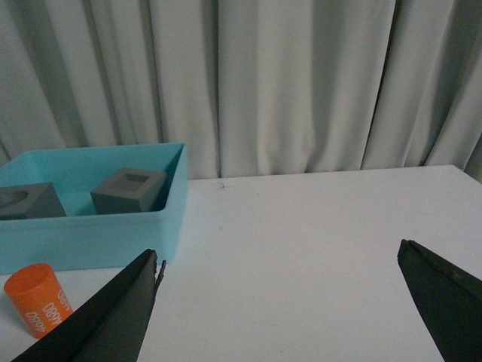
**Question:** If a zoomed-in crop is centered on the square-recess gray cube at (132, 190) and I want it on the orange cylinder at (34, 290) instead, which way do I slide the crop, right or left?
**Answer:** left

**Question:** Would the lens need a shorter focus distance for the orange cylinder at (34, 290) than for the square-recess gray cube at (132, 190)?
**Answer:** yes

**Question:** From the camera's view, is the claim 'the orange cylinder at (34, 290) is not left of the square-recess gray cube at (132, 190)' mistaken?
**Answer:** yes

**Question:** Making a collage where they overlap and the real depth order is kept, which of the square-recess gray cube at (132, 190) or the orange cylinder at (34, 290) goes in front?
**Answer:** the orange cylinder

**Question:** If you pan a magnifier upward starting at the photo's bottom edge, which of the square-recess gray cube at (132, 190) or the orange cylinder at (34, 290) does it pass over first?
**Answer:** the orange cylinder

